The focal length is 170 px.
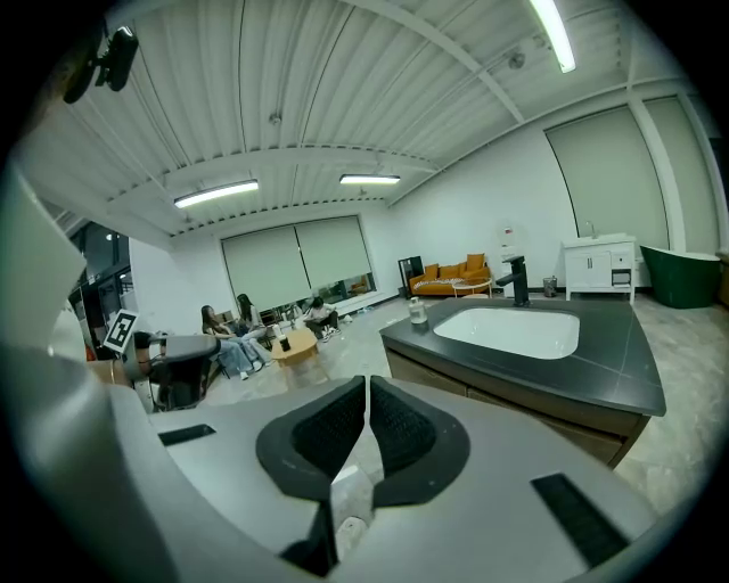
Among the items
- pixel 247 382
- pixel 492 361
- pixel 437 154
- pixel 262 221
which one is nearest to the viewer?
pixel 492 361

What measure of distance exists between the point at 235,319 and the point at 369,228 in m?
4.09

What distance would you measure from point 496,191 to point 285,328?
515.2cm

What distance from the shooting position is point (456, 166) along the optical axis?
2835mm

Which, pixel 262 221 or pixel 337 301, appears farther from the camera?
pixel 337 301

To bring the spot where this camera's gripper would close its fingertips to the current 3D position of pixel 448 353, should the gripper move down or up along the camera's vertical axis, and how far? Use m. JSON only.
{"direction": "down", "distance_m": 0.109}

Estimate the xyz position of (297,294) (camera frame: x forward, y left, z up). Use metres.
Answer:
(4.098, 1.745, -0.021)

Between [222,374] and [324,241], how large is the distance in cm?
371.2

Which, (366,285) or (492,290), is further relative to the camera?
(366,285)

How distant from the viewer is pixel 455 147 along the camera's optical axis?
8.155 ft

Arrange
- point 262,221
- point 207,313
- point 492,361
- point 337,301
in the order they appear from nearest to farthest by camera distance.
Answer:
point 492,361, point 207,313, point 262,221, point 337,301

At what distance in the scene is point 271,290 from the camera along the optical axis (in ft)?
12.51

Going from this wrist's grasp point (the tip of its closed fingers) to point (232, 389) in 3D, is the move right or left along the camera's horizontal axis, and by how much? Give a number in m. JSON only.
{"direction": "left", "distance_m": 1.866}

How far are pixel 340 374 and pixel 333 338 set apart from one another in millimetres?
1264

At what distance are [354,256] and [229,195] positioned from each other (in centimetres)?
325.4

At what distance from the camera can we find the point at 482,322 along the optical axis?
2.011 ft

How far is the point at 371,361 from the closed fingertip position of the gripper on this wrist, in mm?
2062

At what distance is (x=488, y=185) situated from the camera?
2464 millimetres

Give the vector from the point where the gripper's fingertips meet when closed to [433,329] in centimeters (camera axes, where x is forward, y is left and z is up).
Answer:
(49.5, -24.5, -7.9)

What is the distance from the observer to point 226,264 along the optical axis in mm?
3310

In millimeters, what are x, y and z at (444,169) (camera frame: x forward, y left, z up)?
(3054, -1644, 2679)

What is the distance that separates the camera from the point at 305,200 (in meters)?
3.64

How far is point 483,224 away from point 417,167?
1.69 m

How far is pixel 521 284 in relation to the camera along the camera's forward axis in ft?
1.67

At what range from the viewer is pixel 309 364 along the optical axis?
7.385ft

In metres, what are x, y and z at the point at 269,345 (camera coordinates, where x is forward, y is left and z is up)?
(3.030, 1.933, -1.020)

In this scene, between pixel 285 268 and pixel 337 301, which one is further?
pixel 337 301
